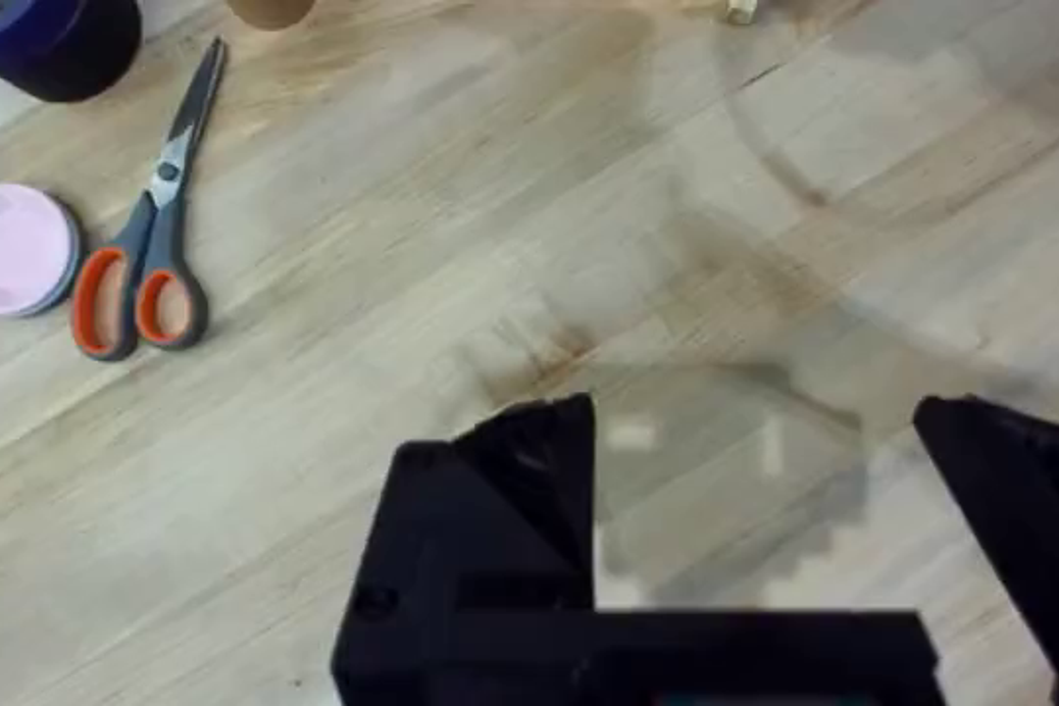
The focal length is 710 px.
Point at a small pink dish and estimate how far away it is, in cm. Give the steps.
Location: (14, 250)
Edge pixels: (28, 187), (28, 314)
Span in pixels = 314 - 187 = 127 px
Actual span ≈ 7.7 cm
Depth = focal length · actual span / span in pixels = 710 · 7.7 / 127 = 43.0 cm
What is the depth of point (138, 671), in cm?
41.5
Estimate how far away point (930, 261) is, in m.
0.428
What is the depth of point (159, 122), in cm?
45.0
